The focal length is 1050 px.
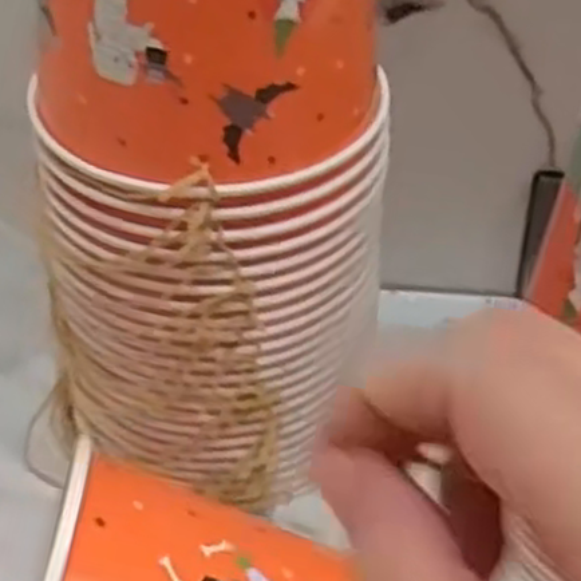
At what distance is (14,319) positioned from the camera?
0.653 metres

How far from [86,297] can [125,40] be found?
0.451 feet

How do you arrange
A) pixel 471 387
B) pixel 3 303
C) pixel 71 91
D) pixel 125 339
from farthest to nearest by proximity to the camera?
1. pixel 3 303
2. pixel 125 339
3. pixel 71 91
4. pixel 471 387

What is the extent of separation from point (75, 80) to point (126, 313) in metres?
0.108

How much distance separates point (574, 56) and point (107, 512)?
14.44 inches

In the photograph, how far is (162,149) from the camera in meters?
0.406

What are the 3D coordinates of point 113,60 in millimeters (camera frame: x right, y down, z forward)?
(-67, -87, 391)

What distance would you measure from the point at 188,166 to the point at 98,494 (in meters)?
0.137

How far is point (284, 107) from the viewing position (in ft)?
1.331

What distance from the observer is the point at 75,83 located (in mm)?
409

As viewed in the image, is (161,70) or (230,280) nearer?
(161,70)

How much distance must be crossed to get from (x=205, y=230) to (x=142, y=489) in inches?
4.64

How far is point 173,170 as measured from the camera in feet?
1.343

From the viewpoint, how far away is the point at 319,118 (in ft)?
1.385

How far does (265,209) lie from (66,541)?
169mm

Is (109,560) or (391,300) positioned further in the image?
(391,300)

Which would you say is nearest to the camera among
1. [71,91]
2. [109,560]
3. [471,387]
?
[471,387]

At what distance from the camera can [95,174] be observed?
1.384 ft

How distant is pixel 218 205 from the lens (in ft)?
1.367

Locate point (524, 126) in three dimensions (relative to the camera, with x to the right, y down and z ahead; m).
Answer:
(0.130, -0.092, 0.600)

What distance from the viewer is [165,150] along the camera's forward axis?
406 millimetres

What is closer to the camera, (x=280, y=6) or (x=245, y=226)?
(x=280, y=6)

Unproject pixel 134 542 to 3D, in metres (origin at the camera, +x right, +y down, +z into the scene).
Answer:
(-0.048, 0.077, 0.322)
